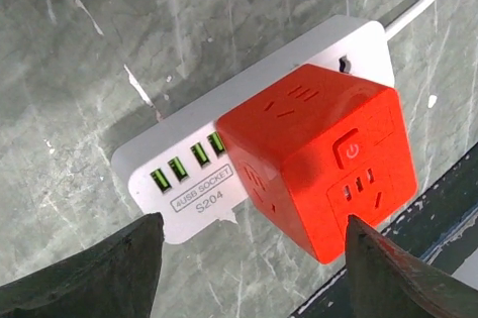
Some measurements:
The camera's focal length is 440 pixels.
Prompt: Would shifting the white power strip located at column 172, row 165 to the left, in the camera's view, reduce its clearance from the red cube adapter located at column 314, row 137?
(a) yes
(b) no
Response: (b) no

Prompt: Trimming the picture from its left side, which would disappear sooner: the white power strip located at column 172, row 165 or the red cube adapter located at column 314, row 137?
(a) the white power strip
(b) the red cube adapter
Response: (a) the white power strip

